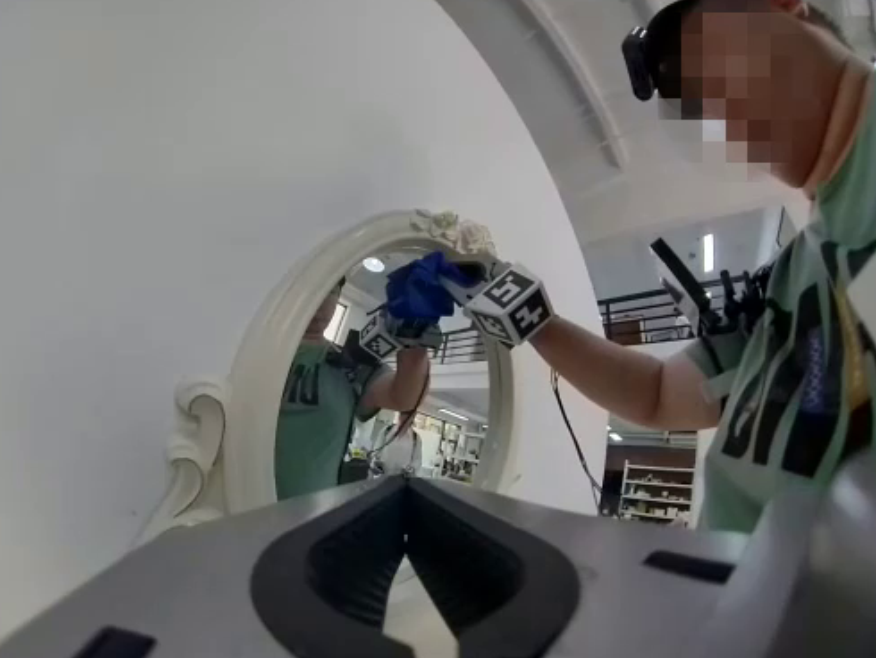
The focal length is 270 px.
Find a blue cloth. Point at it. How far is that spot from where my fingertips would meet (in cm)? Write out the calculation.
Where the fingertips would meet: at (421, 468), depth ≈ 11.0 cm
Blue cloth: at (415, 295), depth ≈ 41.2 cm
Forward = object depth - fingertip depth = 41.2 - 11.0 = 30.2 cm
Right of the fingertips ≈ 1.1 cm
Down from the fingertips ≈ -12.9 cm
Total distance = sqrt(forward^2 + right^2 + down^2) = sqrt(30.2^2 + 1.1^2 + (-12.9)^2) = 32.9 cm
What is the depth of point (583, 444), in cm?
100.1
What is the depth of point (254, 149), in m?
0.27
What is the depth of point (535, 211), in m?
0.90
